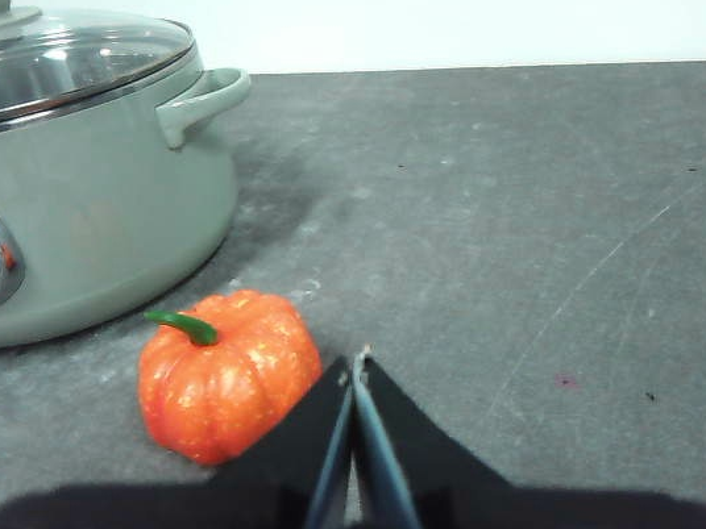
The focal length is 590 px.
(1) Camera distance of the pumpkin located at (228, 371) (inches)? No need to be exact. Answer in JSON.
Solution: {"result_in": 10}
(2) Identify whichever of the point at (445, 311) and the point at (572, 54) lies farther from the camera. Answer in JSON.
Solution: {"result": "point at (572, 54)"}
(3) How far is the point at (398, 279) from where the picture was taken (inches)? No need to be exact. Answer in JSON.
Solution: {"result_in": 15}
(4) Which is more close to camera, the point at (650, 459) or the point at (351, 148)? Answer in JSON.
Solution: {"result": "point at (650, 459)"}
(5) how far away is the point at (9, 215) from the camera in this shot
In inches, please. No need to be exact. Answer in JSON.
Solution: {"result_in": 11}
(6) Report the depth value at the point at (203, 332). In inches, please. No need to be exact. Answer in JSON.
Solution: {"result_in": 10}
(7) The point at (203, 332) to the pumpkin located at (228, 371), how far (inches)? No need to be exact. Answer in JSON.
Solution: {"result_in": 1}
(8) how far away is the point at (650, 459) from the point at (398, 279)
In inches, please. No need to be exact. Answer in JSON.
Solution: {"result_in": 7}
